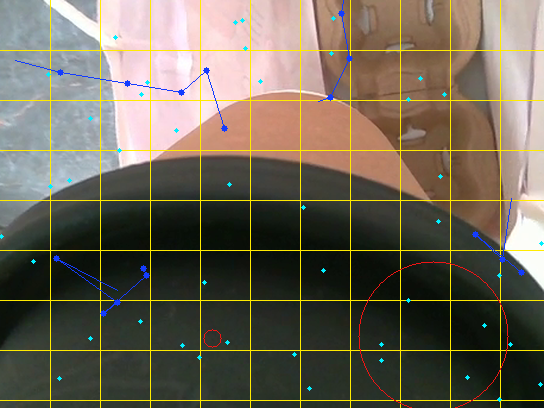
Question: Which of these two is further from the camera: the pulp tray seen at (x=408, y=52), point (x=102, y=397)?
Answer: The pulp tray seen at (x=408, y=52)

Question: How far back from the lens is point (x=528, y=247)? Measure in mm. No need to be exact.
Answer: Approx. 123 millimetres

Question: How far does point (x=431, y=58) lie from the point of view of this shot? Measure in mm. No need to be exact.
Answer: Approx. 319 millimetres

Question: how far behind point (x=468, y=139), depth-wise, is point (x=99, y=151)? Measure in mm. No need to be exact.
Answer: Approx. 156 millimetres

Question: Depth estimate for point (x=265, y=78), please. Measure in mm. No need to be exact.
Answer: Approx. 258 millimetres

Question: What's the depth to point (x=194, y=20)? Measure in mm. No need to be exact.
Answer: Approx. 193 millimetres

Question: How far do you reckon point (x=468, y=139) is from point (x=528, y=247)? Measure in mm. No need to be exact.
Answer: Approx. 213 millimetres

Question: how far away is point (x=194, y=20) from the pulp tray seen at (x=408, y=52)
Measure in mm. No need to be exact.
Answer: Approx. 187 millimetres

